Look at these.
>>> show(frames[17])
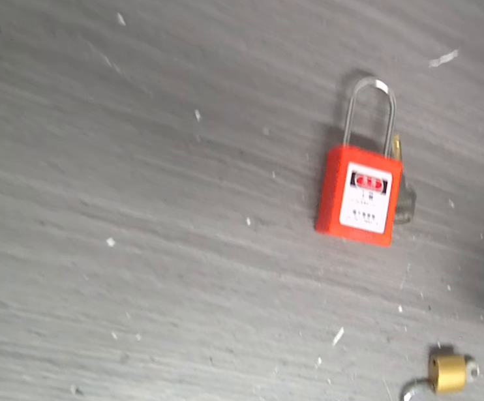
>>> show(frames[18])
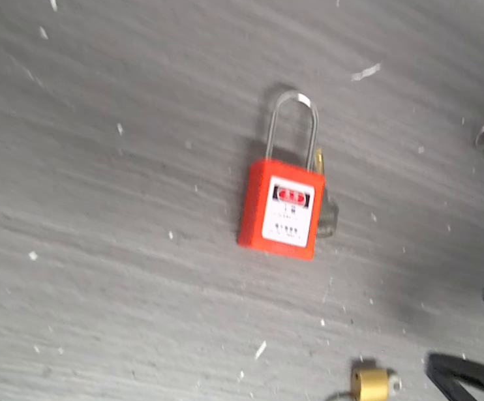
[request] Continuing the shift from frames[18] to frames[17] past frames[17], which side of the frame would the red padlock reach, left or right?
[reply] Right
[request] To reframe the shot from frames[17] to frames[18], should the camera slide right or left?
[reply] Right
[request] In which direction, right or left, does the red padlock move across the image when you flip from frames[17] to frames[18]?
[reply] Left
